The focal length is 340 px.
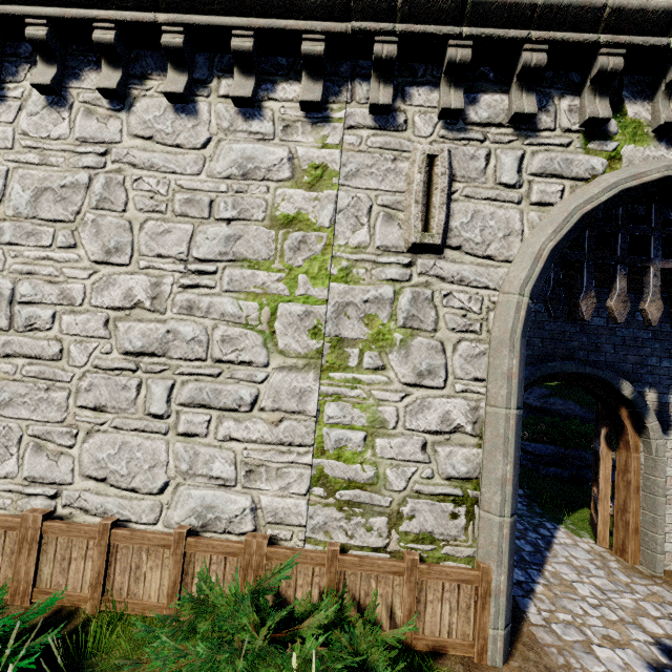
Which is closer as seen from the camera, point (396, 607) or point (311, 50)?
point (396, 607)

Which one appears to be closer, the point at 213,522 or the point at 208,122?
the point at 213,522

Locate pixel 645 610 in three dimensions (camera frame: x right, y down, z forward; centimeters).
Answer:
(498, 442, 541)

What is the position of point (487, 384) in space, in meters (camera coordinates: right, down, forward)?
(2.04, 0.66, 4.51)

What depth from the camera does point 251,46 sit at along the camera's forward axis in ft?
15.4

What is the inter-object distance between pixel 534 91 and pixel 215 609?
7.40 meters

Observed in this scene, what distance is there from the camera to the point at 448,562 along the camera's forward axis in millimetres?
4434

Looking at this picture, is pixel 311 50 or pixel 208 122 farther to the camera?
pixel 208 122

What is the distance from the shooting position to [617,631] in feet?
16.0

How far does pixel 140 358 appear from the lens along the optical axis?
4.80 m

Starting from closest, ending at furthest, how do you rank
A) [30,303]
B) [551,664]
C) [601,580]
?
[551,664]
[30,303]
[601,580]

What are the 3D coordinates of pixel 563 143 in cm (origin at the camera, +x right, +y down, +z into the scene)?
(324, -274, 479)

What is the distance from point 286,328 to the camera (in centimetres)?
476

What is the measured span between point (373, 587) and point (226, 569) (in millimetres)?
1917

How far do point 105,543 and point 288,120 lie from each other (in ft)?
20.9

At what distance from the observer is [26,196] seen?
16.5ft

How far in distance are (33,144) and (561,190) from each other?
7819mm

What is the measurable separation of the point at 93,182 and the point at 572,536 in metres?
11.8

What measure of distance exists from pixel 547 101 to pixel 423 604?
7.08 m

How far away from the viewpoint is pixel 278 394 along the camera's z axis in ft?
15.4

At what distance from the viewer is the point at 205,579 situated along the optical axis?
11.3ft

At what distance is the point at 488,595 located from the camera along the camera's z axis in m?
4.19

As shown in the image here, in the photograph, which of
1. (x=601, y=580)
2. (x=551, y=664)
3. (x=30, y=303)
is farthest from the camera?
(x=601, y=580)
